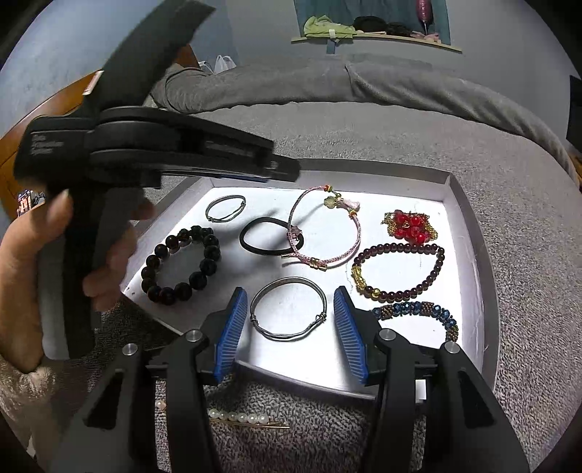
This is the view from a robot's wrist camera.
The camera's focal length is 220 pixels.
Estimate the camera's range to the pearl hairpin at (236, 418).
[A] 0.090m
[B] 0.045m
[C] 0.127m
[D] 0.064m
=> [A]
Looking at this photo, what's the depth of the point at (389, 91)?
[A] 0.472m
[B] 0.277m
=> [A]
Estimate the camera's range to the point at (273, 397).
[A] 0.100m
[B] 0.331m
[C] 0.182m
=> [A]
